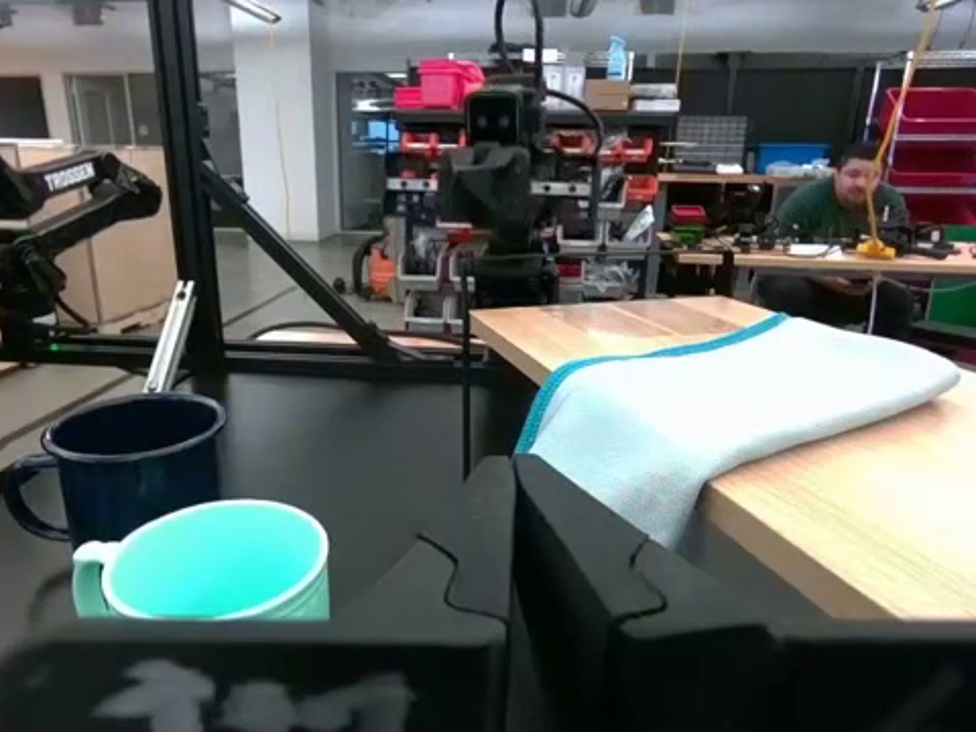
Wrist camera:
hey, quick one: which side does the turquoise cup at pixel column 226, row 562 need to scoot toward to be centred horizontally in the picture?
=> Right.
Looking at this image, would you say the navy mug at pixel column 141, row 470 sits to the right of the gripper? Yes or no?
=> No.
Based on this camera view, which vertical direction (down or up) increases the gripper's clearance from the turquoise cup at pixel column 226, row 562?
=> Up.
